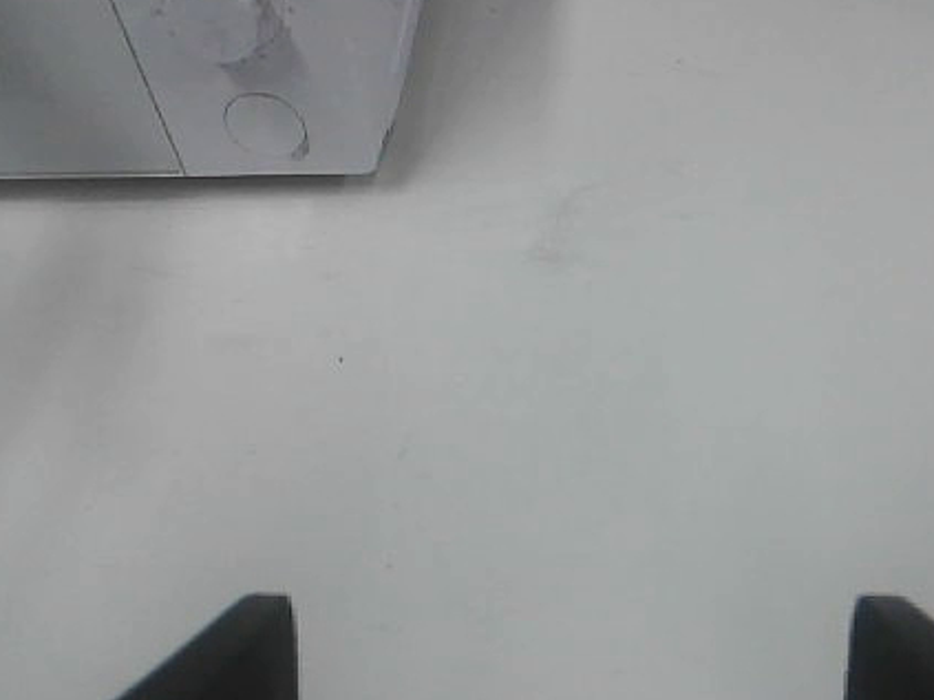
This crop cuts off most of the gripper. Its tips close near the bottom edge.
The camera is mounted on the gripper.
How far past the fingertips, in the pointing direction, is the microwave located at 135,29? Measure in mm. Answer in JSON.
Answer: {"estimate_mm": 389}
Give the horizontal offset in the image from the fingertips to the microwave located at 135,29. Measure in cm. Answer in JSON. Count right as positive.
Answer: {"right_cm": -17.5}
